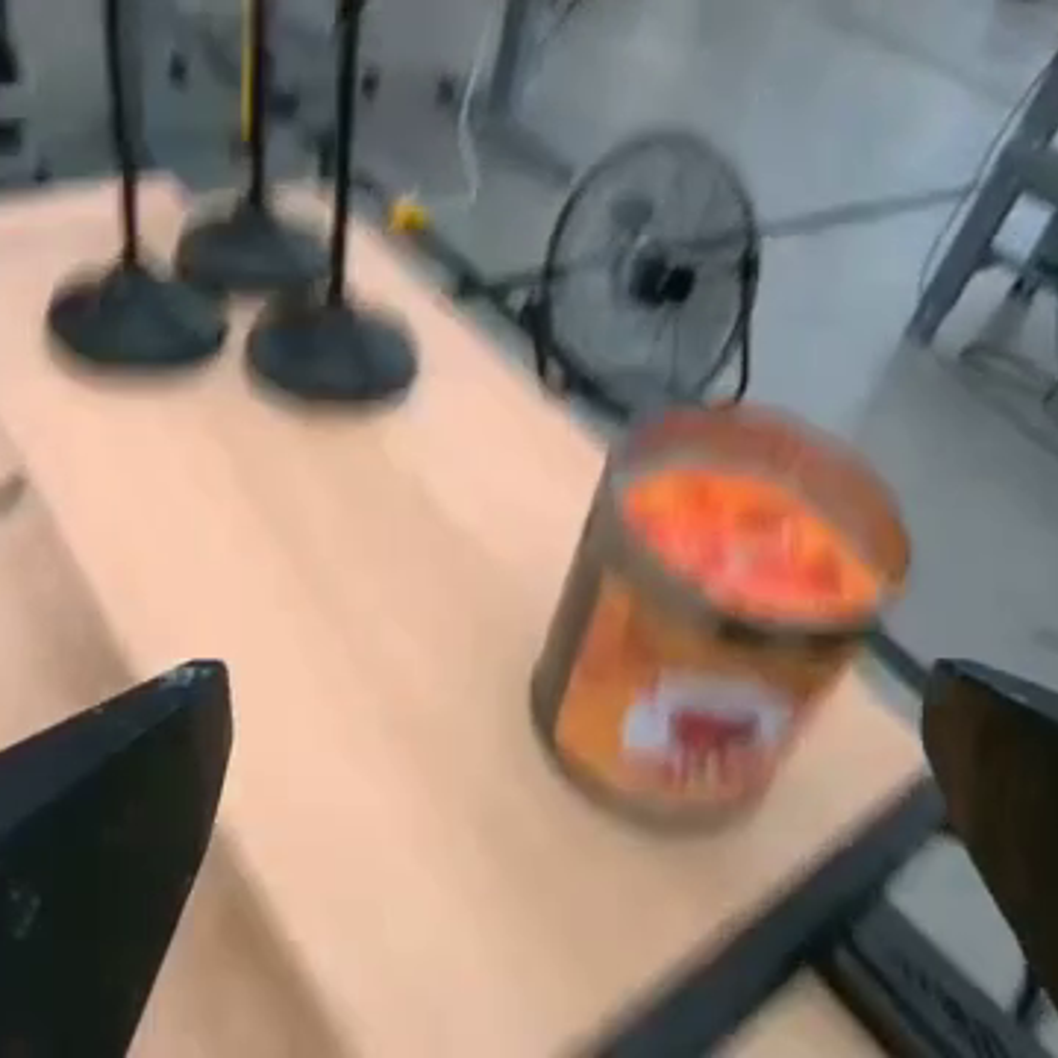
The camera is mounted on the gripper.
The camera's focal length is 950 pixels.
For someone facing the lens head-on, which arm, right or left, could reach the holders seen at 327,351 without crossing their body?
Right.
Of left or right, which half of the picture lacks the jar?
Left.
